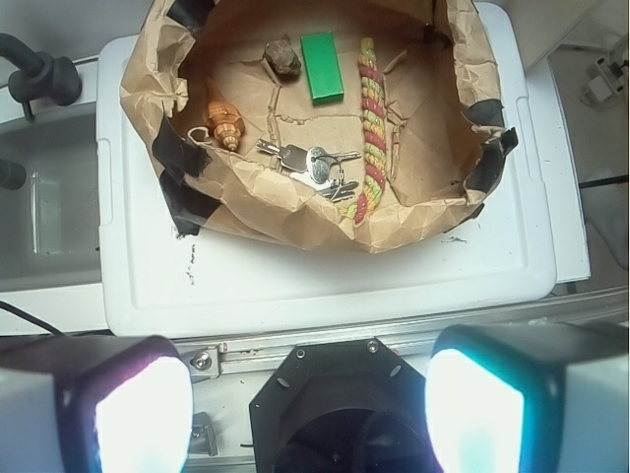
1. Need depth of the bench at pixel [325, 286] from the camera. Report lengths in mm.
291 mm
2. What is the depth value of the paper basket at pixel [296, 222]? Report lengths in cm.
18.9 cm
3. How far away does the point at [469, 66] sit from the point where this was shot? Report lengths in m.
0.199 m
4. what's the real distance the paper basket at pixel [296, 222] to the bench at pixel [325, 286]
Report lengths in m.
0.117 m
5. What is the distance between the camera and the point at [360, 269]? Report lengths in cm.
29.1 cm
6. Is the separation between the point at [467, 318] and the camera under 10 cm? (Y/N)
N
